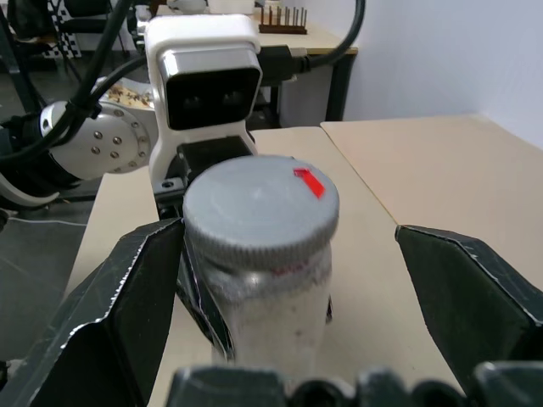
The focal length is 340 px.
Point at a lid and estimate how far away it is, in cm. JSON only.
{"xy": [255, 214], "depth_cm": 9.1}
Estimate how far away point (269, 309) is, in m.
0.093
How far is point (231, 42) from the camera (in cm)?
13.2
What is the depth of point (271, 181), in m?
0.101
